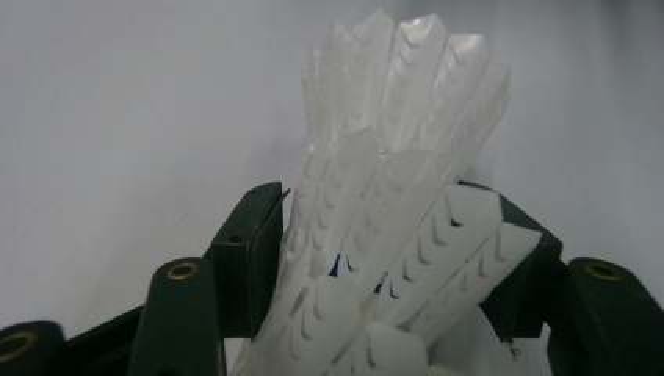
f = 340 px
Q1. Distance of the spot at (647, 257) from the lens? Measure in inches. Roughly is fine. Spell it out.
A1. Four inches

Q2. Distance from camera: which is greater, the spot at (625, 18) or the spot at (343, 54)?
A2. The spot at (625, 18)

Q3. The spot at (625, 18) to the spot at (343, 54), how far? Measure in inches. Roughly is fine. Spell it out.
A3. Six inches

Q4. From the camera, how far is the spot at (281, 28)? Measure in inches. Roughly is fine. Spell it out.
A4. Seven inches

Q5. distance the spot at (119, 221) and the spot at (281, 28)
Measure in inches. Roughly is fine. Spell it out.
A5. Five inches

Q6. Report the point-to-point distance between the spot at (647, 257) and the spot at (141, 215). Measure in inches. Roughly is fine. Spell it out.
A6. Seven inches

